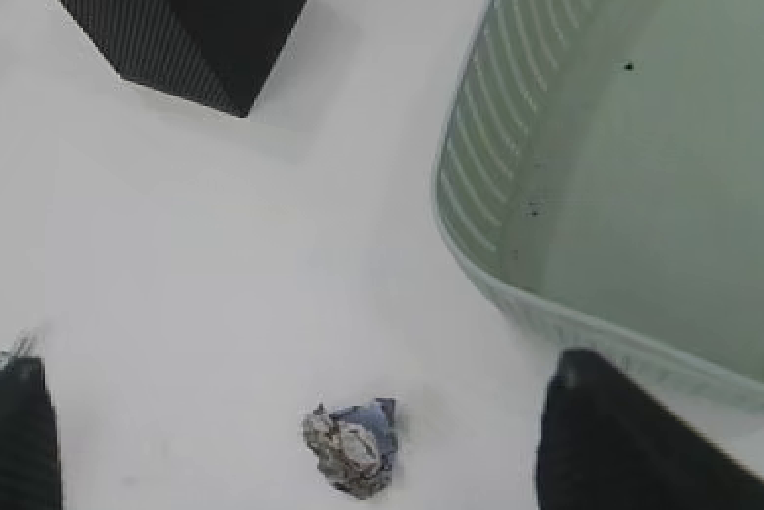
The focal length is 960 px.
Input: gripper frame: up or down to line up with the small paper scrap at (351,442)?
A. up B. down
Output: B
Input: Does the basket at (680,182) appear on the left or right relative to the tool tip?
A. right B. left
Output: A
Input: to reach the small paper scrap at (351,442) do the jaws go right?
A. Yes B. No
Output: A
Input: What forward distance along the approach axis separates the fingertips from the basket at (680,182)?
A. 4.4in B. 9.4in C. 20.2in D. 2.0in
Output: B
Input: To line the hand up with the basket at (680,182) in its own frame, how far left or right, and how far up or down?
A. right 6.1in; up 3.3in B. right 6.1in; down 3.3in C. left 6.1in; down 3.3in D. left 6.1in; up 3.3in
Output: B
